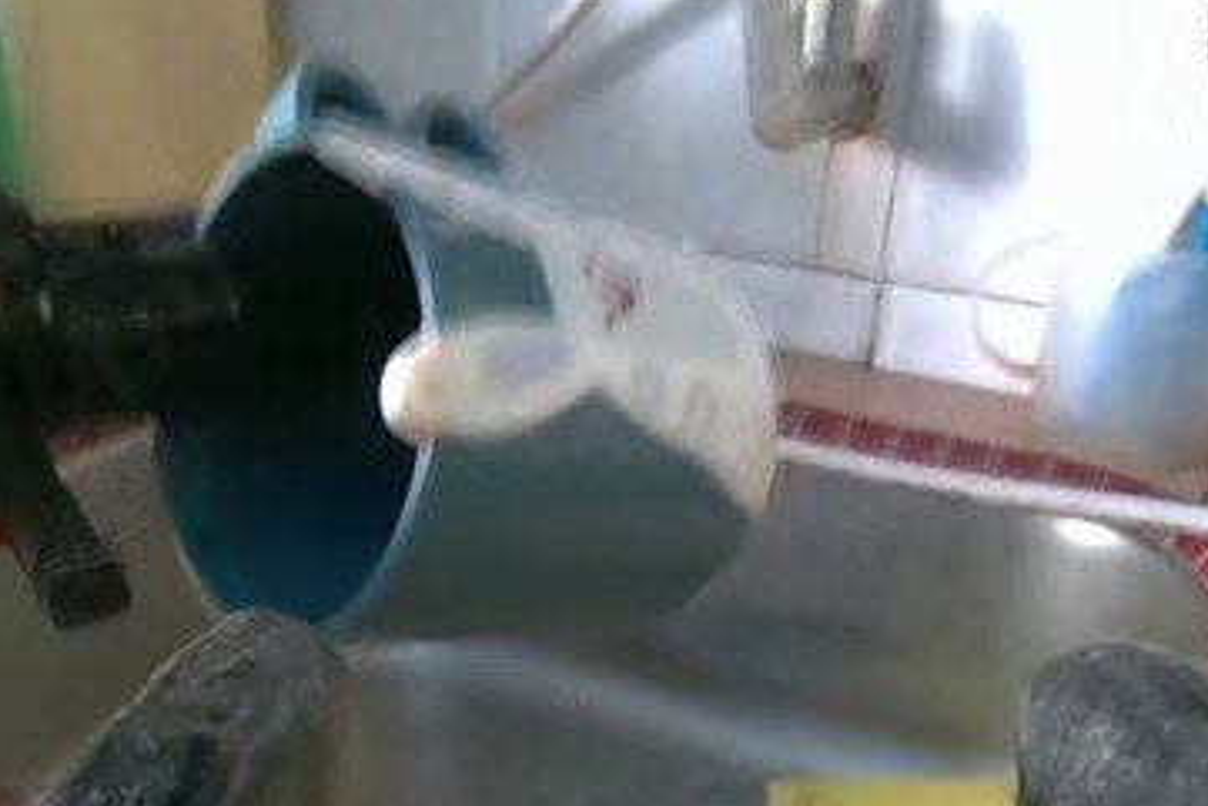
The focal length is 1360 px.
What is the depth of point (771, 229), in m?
0.588
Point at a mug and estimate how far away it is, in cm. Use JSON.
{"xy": [490, 416], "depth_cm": 18.4}
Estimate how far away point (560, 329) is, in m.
0.193
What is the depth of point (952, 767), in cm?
54.1
